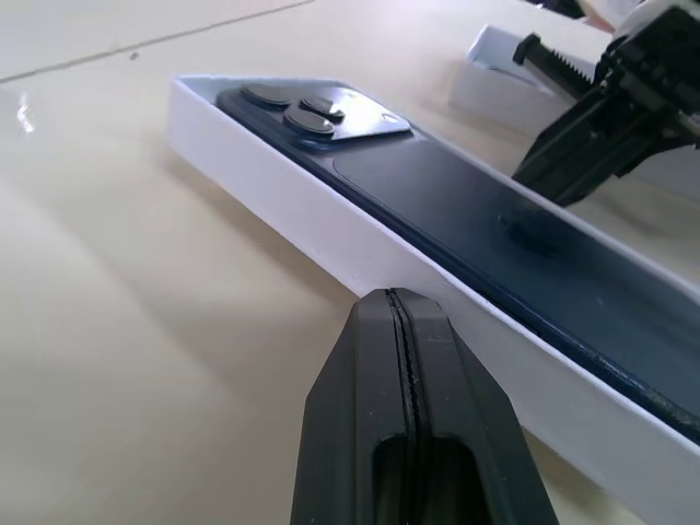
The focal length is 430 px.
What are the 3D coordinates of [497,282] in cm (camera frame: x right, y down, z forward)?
(3.1, 0.4, 9.3)

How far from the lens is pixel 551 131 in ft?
0.56

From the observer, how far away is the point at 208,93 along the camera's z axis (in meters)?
0.13

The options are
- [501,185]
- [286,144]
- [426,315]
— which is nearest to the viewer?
[426,315]

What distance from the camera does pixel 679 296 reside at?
12.6 centimetres

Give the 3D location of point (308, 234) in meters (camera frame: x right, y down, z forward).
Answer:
(-0.011, -0.007, 0.106)

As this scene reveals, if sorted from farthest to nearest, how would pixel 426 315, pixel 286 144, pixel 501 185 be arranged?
pixel 501 185
pixel 286 144
pixel 426 315

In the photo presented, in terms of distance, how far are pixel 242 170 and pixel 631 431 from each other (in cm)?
10.4

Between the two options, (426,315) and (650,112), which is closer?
(426,315)

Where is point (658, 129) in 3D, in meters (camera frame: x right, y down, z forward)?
(0.115, -0.050, 0.161)

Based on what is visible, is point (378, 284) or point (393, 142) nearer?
point (378, 284)

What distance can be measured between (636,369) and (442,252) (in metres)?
0.05

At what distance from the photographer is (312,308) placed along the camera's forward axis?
0.12 meters

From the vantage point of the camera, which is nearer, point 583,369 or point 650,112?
point 583,369

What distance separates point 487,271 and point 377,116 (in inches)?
3.24

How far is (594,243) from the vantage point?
0.14 meters

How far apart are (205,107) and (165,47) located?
13.3 centimetres

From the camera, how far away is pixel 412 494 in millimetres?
61

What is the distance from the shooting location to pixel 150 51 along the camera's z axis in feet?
0.69

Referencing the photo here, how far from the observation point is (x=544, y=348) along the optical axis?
0.08 m

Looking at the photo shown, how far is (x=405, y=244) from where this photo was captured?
9.3 cm

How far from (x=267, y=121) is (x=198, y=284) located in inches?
1.91

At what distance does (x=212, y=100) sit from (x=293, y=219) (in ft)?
0.16
